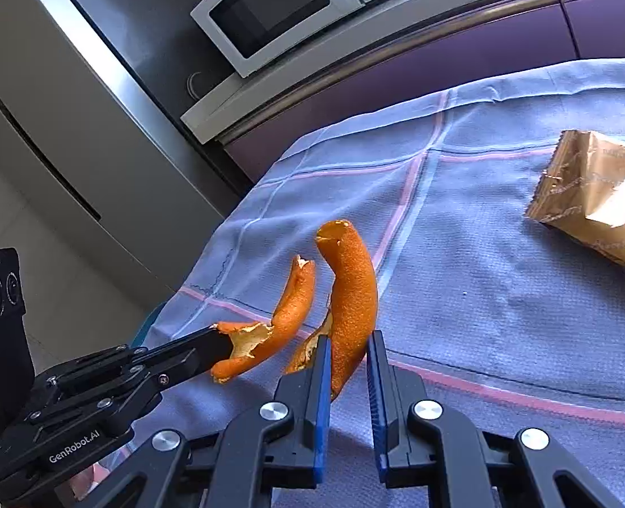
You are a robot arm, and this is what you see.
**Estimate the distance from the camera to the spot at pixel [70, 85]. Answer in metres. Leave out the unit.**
0.590

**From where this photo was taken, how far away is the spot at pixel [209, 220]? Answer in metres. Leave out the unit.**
0.812

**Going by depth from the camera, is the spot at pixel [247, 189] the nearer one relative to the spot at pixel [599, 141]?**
No.

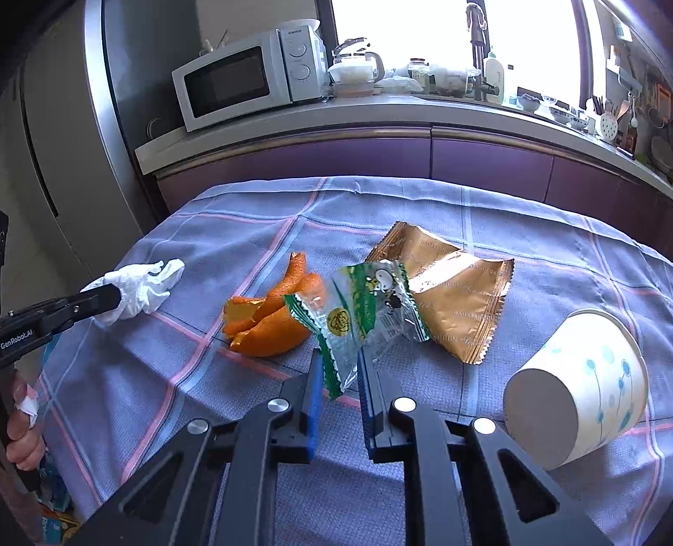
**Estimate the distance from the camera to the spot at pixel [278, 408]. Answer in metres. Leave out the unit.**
0.072

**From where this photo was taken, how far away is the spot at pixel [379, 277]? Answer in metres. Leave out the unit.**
0.128

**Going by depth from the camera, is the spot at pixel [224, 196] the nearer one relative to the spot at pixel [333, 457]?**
No.

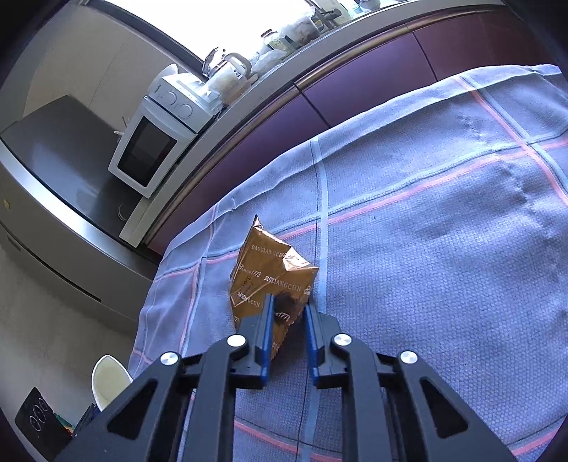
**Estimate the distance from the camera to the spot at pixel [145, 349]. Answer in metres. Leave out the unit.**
0.263

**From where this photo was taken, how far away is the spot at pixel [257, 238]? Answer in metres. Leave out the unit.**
0.139

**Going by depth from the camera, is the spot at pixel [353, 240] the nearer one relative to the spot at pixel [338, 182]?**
Yes.

